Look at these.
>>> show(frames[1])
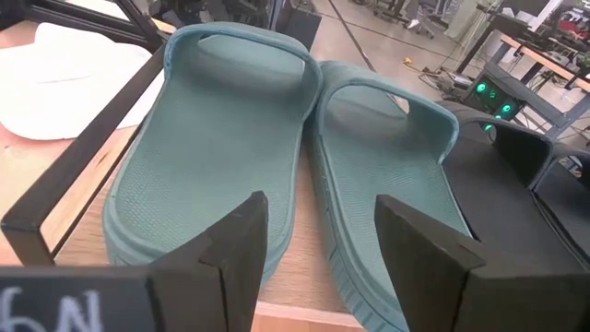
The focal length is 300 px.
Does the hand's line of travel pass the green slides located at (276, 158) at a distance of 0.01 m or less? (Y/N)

N

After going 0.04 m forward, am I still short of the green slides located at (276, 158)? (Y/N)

Y

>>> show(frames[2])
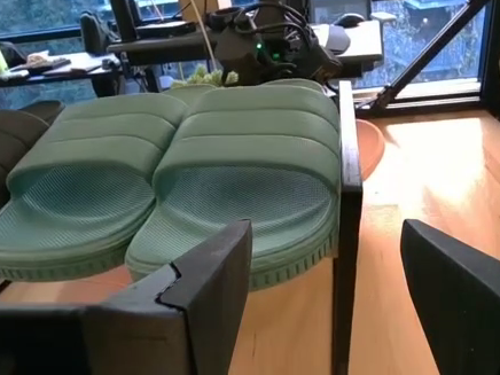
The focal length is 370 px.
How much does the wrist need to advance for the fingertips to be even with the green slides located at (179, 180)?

0.09 m

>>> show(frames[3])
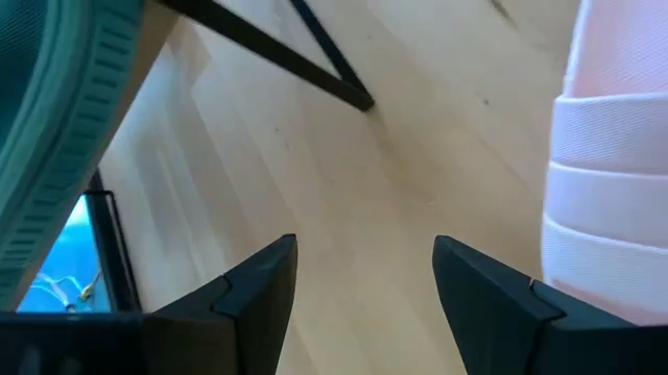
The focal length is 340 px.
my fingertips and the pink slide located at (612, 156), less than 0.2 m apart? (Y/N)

Y

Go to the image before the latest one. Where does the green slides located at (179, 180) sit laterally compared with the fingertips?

left by 0.07 m

